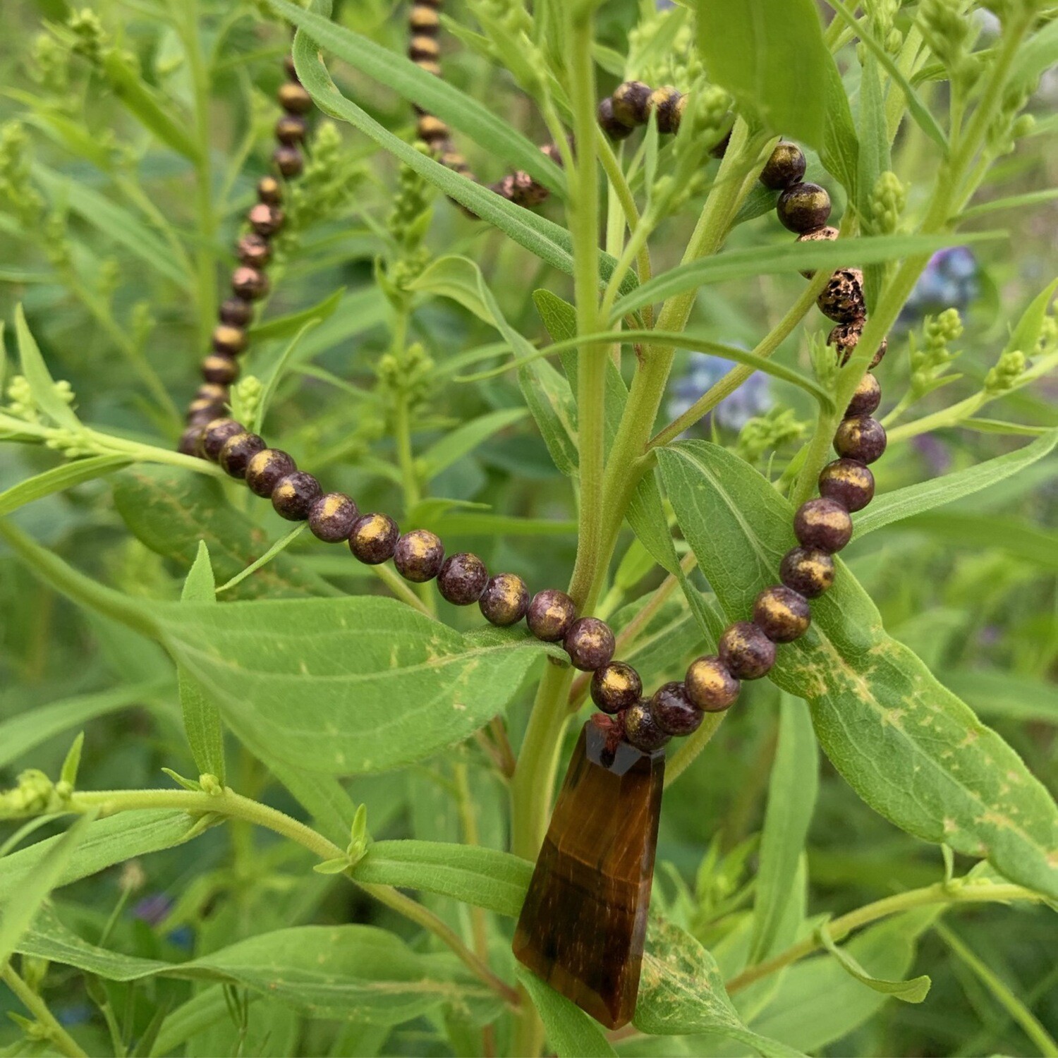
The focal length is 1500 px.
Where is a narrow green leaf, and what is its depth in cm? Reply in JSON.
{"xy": [298, 970], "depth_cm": 27.2}
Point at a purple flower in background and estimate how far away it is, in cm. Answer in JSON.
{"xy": [730, 404], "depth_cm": 49.8}
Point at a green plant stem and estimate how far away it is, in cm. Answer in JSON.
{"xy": [295, 835], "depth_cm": 24.5}
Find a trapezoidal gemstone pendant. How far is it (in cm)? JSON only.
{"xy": [594, 878], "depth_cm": 24.2}
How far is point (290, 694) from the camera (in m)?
0.204
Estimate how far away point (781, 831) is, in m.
0.318
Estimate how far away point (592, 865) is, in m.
0.242
